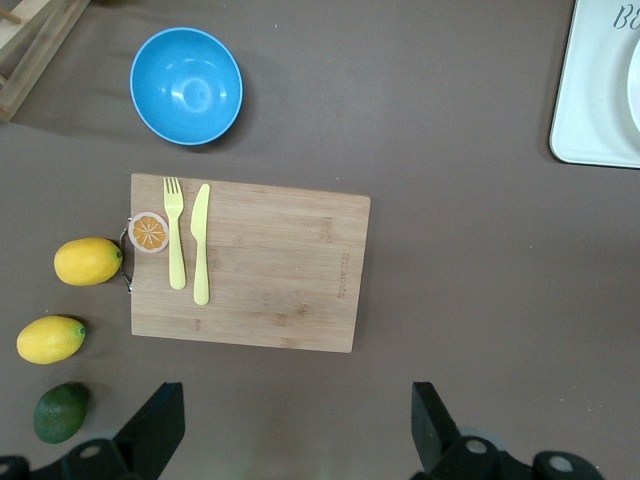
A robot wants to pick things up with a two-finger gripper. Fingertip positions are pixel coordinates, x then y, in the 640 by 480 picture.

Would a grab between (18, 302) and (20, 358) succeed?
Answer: No

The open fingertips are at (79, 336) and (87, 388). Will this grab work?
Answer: No

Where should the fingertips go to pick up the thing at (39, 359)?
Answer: [[51, 310], [60, 363]]

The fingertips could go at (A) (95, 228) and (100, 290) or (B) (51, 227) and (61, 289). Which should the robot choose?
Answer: A

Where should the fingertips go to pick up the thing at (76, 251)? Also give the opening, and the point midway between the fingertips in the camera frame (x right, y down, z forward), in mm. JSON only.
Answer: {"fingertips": [[88, 230], [97, 287]], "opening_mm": 81, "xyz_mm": [-319, 22, 533]}

